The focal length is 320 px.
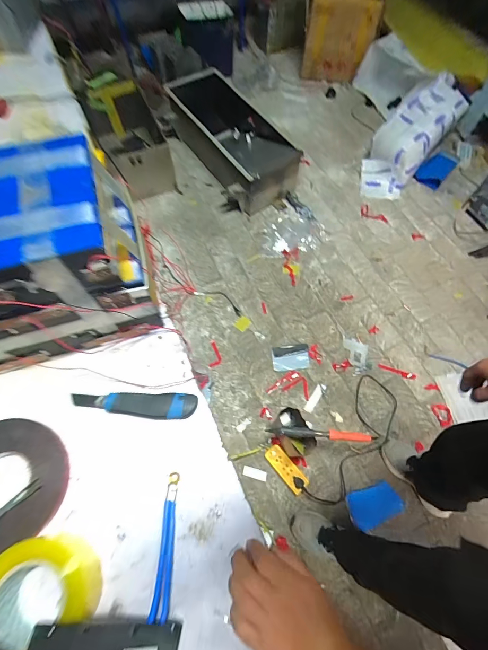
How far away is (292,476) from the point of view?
1.103 metres

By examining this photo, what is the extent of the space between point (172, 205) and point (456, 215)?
4.712 ft

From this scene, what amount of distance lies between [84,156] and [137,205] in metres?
1.391

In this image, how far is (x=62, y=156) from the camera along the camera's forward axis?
0.399 metres

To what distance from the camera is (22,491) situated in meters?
0.436

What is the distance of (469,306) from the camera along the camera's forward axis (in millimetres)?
1409

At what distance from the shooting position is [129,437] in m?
0.490

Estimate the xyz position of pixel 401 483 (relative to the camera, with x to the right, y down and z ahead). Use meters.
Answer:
(0.540, 0.544, 1.092)

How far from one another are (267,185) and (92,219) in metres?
1.342

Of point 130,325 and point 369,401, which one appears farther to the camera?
point 369,401

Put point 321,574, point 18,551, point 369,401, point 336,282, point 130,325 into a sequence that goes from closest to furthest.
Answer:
point 18,551 → point 130,325 → point 321,574 → point 369,401 → point 336,282

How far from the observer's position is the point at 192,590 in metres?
0.413

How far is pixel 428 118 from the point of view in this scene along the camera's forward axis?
162.9 cm

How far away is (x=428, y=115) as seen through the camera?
5.341ft

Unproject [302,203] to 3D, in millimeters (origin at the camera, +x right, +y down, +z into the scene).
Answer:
(304, -638, 1671)

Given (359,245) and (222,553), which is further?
(359,245)

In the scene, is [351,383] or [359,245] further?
[359,245]

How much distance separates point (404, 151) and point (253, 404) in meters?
1.435

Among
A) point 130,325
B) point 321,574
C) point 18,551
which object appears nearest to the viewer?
point 18,551

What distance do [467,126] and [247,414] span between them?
193.5 centimetres

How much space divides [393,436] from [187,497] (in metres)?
0.983

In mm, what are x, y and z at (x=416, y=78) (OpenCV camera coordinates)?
(958, -1375, 1776)

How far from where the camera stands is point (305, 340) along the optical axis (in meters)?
1.333
